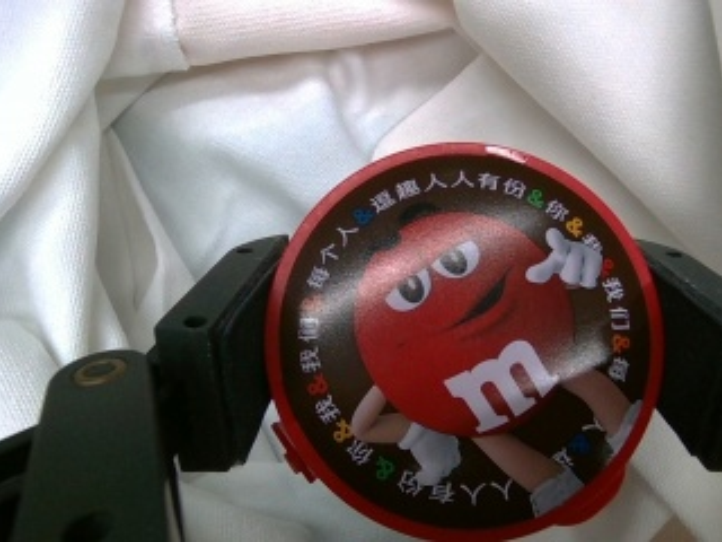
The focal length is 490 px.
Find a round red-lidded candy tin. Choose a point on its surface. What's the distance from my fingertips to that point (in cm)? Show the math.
Where the fingertips would meet: at (463, 303), depth ~ 11.4 cm
Round red-lidded candy tin: at (463, 317), depth ~ 6.9 cm
Ahead = object depth - fingertip depth = 6.9 - 11.4 = -4.5 cm
Right of the fingertips ~ -0.4 cm
Down from the fingertips ~ -0.1 cm
Straight-line distance = sqrt(ahead**2 + right**2 + down**2) = sqrt((-4.5)**2 + (-0.4)**2 + (-0.1)**2) = 4.5 cm
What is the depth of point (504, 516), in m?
0.07
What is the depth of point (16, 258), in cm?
12.4
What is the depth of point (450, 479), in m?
0.07
